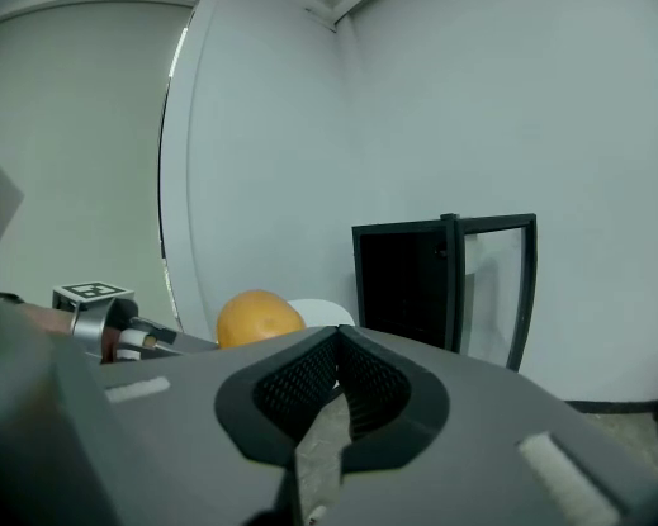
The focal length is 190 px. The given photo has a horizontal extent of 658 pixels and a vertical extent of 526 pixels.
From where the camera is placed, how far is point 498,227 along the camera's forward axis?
41.1 cm

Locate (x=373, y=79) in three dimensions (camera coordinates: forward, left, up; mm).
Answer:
(842, -262, 1125)

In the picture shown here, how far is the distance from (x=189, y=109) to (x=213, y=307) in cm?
77.1

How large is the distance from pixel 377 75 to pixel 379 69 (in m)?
0.047

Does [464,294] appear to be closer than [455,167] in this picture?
Yes

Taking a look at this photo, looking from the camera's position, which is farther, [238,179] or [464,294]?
[238,179]

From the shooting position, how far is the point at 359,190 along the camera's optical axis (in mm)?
1084

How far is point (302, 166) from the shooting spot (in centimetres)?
84.8

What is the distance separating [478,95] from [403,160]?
1.595 feet

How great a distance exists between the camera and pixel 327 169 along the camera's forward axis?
93.9 cm

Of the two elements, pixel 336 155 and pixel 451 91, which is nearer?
pixel 451 91

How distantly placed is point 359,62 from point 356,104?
1.100 ft

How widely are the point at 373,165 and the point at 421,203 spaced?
368mm

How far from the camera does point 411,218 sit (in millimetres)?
924

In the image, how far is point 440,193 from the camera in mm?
780

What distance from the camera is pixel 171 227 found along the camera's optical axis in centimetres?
56.1

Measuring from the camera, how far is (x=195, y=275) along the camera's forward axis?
24.69 inches

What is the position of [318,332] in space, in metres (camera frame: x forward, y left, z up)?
(0.102, 0.006, -0.038)

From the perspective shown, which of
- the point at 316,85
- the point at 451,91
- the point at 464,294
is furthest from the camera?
the point at 316,85

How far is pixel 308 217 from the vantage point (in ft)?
2.950

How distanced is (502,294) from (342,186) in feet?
2.988

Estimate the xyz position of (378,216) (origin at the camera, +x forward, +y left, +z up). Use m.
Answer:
(1.047, -0.283, 0.266)

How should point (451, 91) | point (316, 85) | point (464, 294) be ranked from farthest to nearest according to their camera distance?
1. point (316, 85)
2. point (451, 91)
3. point (464, 294)
